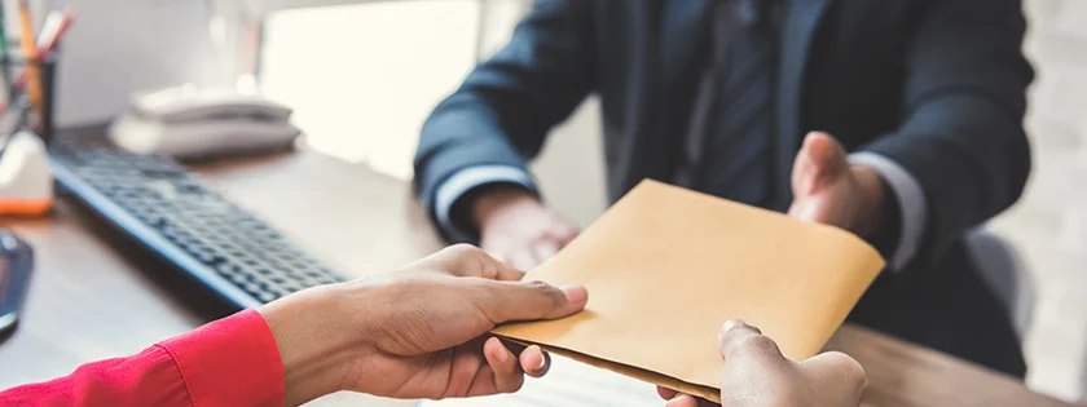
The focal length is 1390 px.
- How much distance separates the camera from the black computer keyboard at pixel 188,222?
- 4.4 feet
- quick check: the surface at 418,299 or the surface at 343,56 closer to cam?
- the surface at 418,299
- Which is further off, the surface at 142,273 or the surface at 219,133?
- the surface at 219,133
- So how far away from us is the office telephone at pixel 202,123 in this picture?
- 5.5 feet
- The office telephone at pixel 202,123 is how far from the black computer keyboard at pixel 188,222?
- 1.1 feet
